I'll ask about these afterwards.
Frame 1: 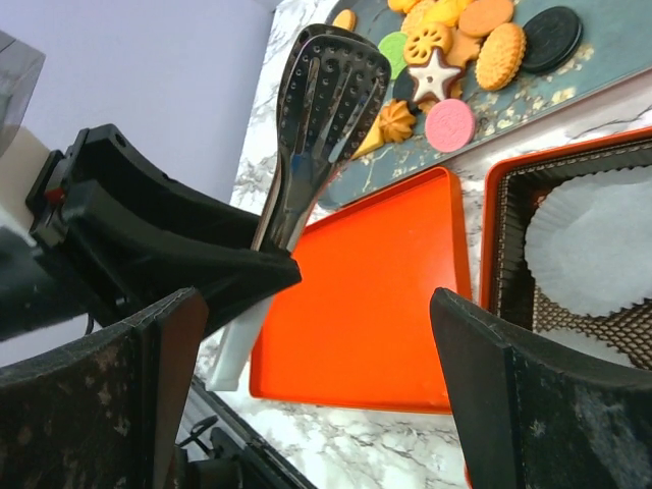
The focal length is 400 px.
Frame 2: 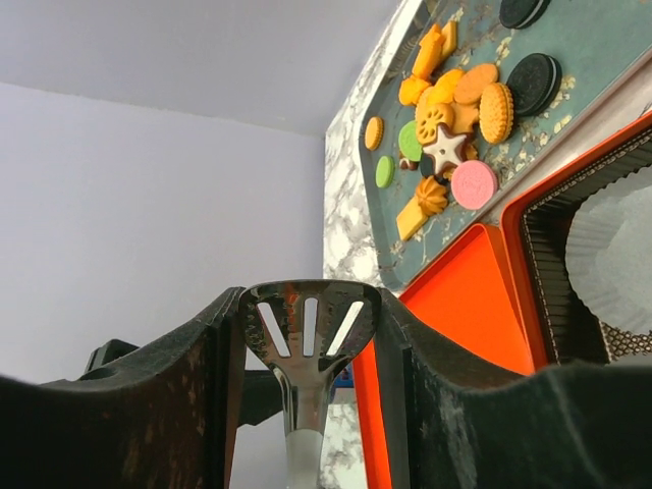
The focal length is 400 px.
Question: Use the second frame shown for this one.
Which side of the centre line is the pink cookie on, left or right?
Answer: right

